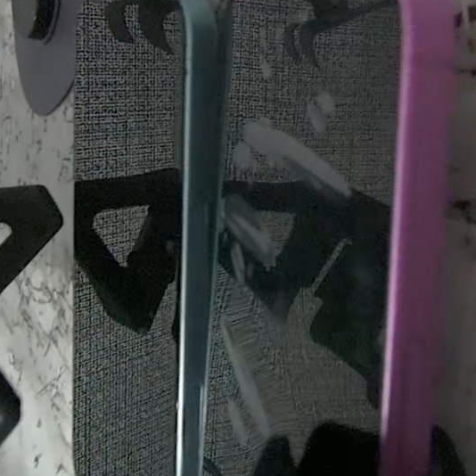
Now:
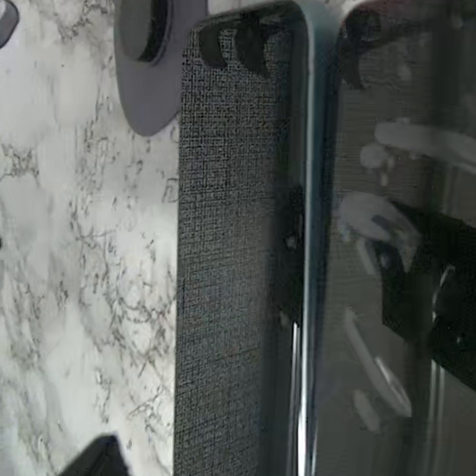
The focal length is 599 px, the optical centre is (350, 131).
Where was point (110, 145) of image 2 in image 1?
[13, 124]
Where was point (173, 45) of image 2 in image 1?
[63, 22]
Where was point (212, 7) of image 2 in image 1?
out of view
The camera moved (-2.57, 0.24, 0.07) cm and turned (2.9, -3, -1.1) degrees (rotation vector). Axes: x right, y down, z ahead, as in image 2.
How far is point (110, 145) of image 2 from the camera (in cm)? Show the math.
In image 1: (13, 124)
Lens distortion: small
Without the rotation = (13, 124) rotated by (-2.9, 3, 1.1) degrees = (53, 148)
Shift in x = 53 - 110 = -57 px
Pixels from centre = 53 - 350 = -297 px
Depth = (focal length * move right - pixels from centre * move ahead) / shift = (599 * (-2.57) - (-297) * 0.07) / (-57) = (-1539.43 - (-20.79)) / (-57) = -1518.64 / (-57) = 26.6 cm
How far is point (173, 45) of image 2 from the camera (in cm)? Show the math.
In image 1: (63, 22)
Lens distortion: small, but non-square pixels can throw off triangulation
Depth ≈ 22.0 cm
